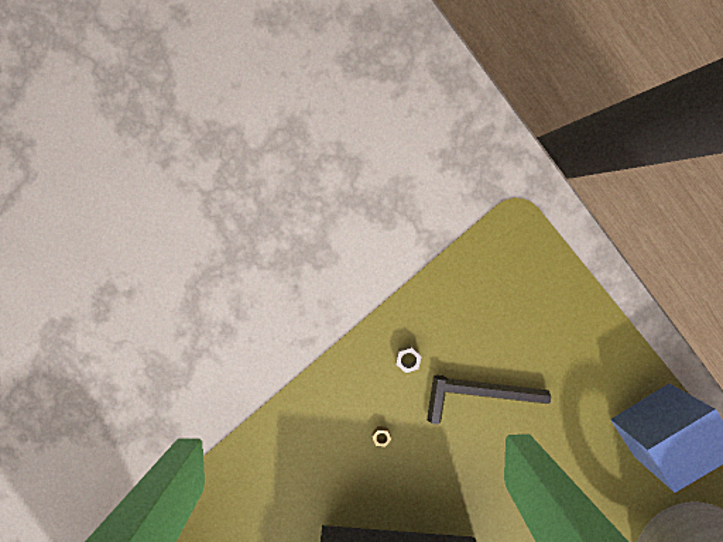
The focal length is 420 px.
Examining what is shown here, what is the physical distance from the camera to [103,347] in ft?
0.80

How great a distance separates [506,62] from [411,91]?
92.7cm

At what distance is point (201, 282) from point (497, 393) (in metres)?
0.18

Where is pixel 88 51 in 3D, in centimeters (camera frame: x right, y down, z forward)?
(-14.2, -11.4, 22.1)

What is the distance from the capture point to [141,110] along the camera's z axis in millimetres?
225

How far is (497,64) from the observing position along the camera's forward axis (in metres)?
1.00

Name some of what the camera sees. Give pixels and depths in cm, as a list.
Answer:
- nut [408, 366]: 24.0 cm
- block [672, 435]: 21.5 cm
- hex key [479, 390]: 23.8 cm

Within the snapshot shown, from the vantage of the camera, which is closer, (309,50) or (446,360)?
(309,50)

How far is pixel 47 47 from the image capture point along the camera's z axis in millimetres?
221

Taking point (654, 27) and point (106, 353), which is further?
point (654, 27)

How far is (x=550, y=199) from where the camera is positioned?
23.2 centimetres

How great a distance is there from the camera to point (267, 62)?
8.74 inches

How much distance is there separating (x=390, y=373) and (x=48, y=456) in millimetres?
208

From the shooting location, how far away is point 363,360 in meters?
0.24

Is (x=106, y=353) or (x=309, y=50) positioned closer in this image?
(x=309, y=50)

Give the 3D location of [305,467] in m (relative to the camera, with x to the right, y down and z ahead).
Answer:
(-0.033, 0.117, 0.252)

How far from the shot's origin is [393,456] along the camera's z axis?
0.25 metres

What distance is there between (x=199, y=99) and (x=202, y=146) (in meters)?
0.02
